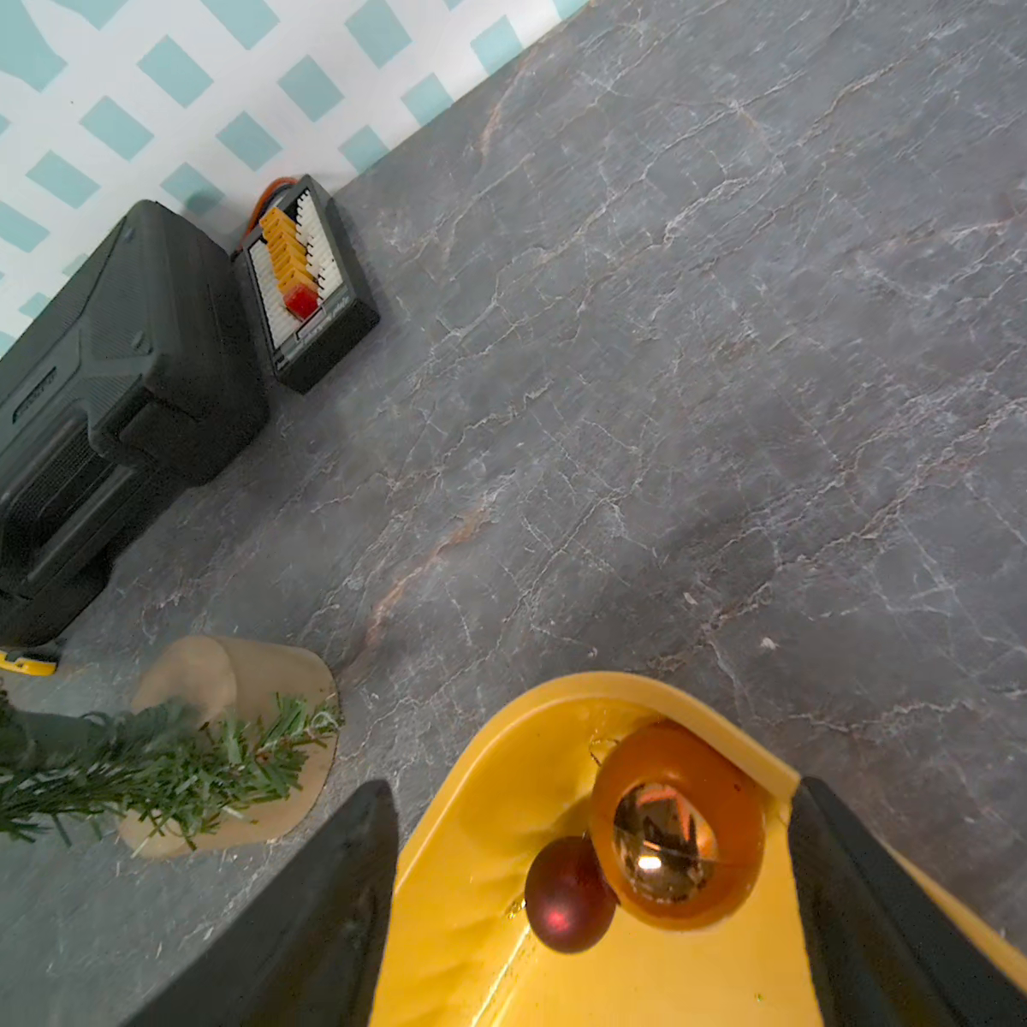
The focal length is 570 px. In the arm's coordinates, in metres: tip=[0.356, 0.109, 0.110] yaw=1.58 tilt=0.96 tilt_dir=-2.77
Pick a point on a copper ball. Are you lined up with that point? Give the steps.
Copper ball: at (676, 827)
Where the gripper would land, going straight down: (707, 806)
Error right in the image ≈ -0.008 m
Error up in the image ≈ -0.004 m
Image right, in the arm's axes = (cos(yaw), sin(yaw)) = (cos(1.58), sin(1.58)) = (-0.009, 1.000)
Image up, in the arm's axes = (-sin(yaw), cos(yaw)) = (-1.000, -0.009)
Move = error right · image right + error up · image up = -0.008 · (-0.009, 1.000) + (-0.004) · (-1.000, -0.009) = (0.004, -0.008) m
New position = tip + move = (0.356, 0.109) + (0.004, -0.008) = (0.360, 0.101) m
Length of the move = √(0.004² + (-0.008)²) = 0.009 m
Lined up (within 0.02 m)? 0.009 < 0.02, so yes
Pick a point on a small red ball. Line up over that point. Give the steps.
Small red ball: at (569, 893)
Where the gripper would land, going straight down: (707, 806)
Error right in the image ≈ -0.047 m
Error up in the image ≈ -0.024 m
Image right, in the arm's axes = (cos(yaw), sin(yaw)) = (cos(1.58), sin(1.58)) = (-0.009, 1.000)
Image up, in the arm's axes = (-sin(yaw), cos(yaw)) = (-1.000, -0.009)
Move = error right · image right + error up · image up = -0.047 · (-0.009, 1.000) + (-0.024) · (-1.000, -0.009) = (0.024, -0.047) m
New position = tip + move = (0.356, 0.109) + (0.024, -0.047) = (0.380, 0.062) m
Length of the move = √(0.024² + (-0.047)²) = 0.053 m
Lined up already (within 0.02 m)? 0.053 ≥ 0.02, so no
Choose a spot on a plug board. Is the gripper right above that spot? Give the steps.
Plug board: at (308, 281)
Where the gripper would land, going straight down: (707, 806)
Error right in the image ≈ -0.237 m
Error up in the image ≈ 0.261 m
Image right, in the arm's axes = (cos(yaw), sin(yaw)) = (cos(1.58), sin(1.58)) = (-0.009, 1.000)
Image up, in the arm's axes = (-sin(yaw), cos(yaw)) = (-1.000, -0.009)
Move = error right · image right + error up · image up = -0.237 · (-0.009, 1.000) + 0.261 · (-1.000, -0.009) = (-0.259, -0.239) m
New position = tip + move = (0.356, 0.109) + (-0.259, -0.239) = (0.097, -0.130) m
Length of the move = √((-0.259)² + (-0.239)²) = 0.352 m
Lined up (within 0.02 m)? 0.352 ≥ 0.02, so no
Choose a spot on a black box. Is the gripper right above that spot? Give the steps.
Black box: at (90, 418)
Where the gripper would land, going straight down: (707, 806)
Error right in the image ≈ -0.325 m
Error up in the image ≈ 0.168 m
Image right, in the arm's axes = (cos(yaw), sin(yaw)) = (cos(1.58), sin(1.58)) = (-0.009, 1.000)
Image up, in the arm's axes = (-sin(yaw), cos(yaw)) = (-1.000, -0.009)
Move = error right · image right + error up · image up = -0.325 · (-0.009, 1.000) + 0.168 · (-1.000, -0.009) = (-0.165, -0.327) m
New position = tip + move = (0.356, 0.109) + (-0.165, -0.327) = (0.191, -0.218) m
Length of the move = √((-0.165)² + (-0.327)²) = 0.366 m
Lined up (within 0.02 m)? 0.366 ≥ 0.02, so no
